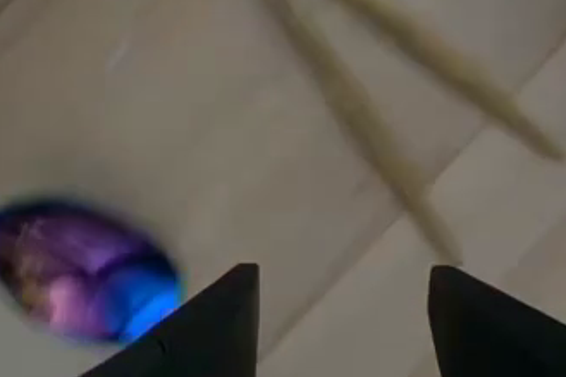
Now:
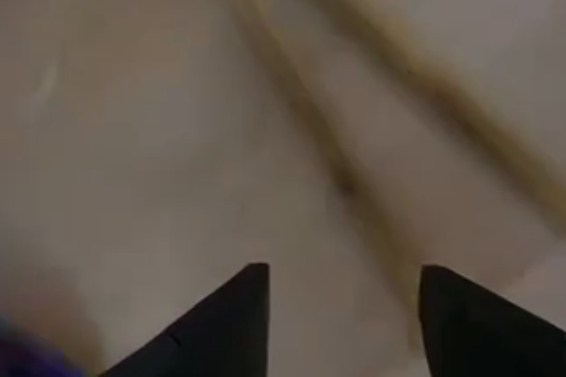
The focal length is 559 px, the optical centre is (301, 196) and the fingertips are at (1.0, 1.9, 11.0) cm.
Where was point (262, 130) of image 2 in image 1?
[279, 66]
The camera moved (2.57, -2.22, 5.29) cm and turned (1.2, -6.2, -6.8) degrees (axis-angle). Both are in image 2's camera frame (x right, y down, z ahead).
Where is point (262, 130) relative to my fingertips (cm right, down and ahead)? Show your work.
Same point in image 1: (279, 66)
Lens distortion: small
Without the rotation = (279, 66) rotated by (-1.2, 6.2, 6.8) degrees = (354, 80)
Disparity in x = 354 - 262 = 92 px
Pixels from centre = 354 - 301 = 53 px
Depth = (focal length * move right - pixels from centre * move ahead) / disparity = (559 * 2.57 - 53 * 5.29) / 92 = (1436.63 - 280.37) / 92 = 1156.26 / 92 = 12.6 cm
Right of the camera = (x - centre x) * depth / focal length = (262 - 301) * 12.6 / 559 = -0.9 cm
Down from the camera = (y - centre y) * depth / focal length = (130 - 196) * 12.6 / 559 = -1.5 cm
Offset = (right, down, depth) - fingertips = (-0.9, -1.5, 12.6) - (1.0, 1.9, 11.0) = (-1.9, -3.4, 1.6) cm
Between the fingers? no
